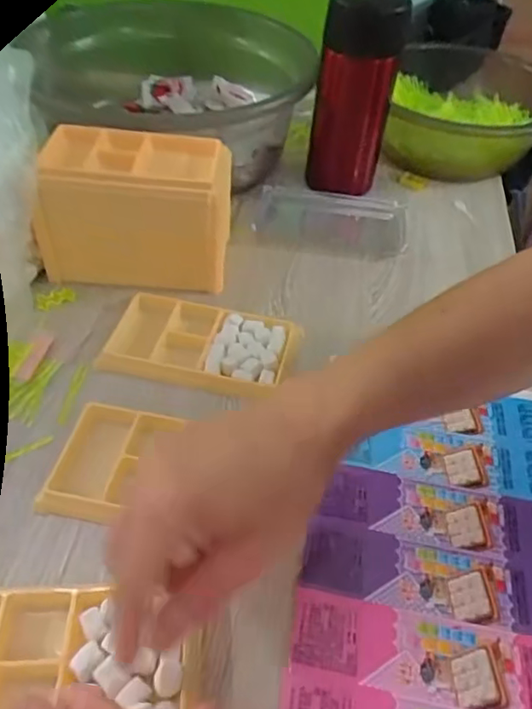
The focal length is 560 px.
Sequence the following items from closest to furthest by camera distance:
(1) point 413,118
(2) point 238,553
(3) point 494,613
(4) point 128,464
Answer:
(2) point 238,553
(3) point 494,613
(4) point 128,464
(1) point 413,118

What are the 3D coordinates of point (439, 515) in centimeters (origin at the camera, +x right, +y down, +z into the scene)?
(10.2, 9.5, 33.3)

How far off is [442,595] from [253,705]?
0.113 metres

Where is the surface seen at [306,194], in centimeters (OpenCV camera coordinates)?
(4.0, -15.9, 56.2)

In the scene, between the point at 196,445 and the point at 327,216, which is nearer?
the point at 196,445

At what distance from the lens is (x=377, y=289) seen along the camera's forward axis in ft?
1.582

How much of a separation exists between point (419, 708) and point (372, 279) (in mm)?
322

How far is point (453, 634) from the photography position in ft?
0.950

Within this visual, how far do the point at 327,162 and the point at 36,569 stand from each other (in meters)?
0.466

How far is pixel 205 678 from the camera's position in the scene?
0.269m

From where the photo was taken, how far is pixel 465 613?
29.7 cm

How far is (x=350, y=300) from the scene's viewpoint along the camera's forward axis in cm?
46.9

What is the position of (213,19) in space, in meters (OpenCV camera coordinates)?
(-0.058, -0.372, 0.626)

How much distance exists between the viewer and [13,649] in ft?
0.902

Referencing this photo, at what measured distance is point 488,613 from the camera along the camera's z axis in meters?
0.297

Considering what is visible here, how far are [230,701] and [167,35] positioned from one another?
0.696m

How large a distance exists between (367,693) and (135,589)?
0.410 ft

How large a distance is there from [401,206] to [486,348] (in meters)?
0.291

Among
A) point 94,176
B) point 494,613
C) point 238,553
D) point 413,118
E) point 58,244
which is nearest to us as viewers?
point 238,553

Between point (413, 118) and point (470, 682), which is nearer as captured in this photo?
point (470, 682)

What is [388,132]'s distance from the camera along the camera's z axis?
581 millimetres

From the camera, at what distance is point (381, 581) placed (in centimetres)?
30.6

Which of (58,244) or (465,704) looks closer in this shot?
(465,704)
